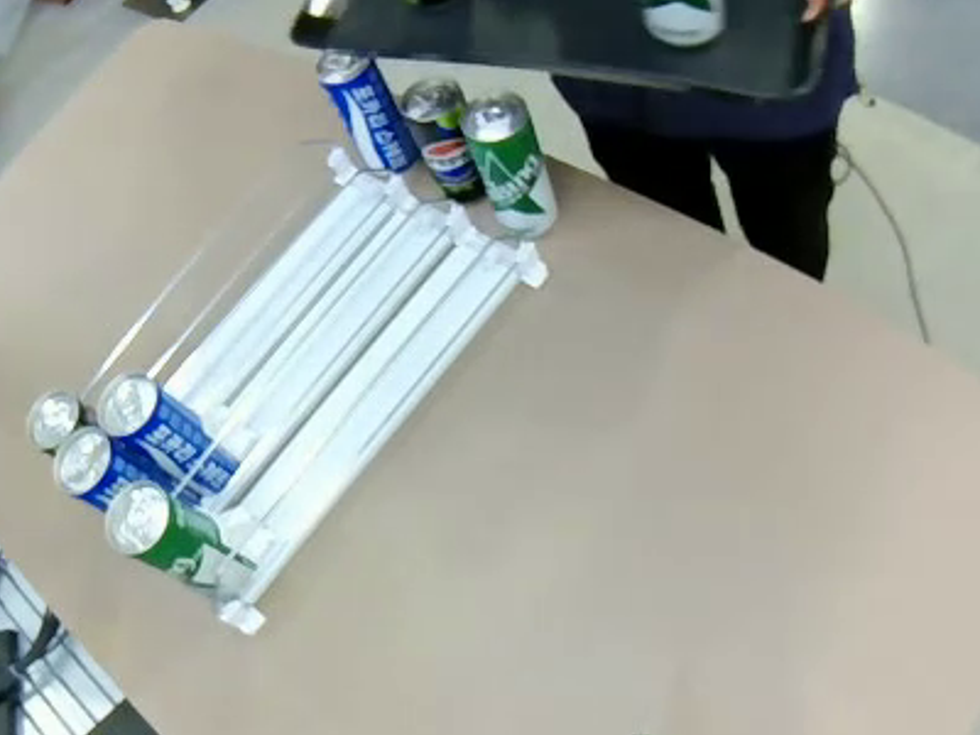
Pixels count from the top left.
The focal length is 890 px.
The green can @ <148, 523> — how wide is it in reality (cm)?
4.6 cm
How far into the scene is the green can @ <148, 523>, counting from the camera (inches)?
23.0 in
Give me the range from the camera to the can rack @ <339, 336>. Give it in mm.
752 mm
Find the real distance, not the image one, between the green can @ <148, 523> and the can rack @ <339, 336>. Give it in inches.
10.1 in
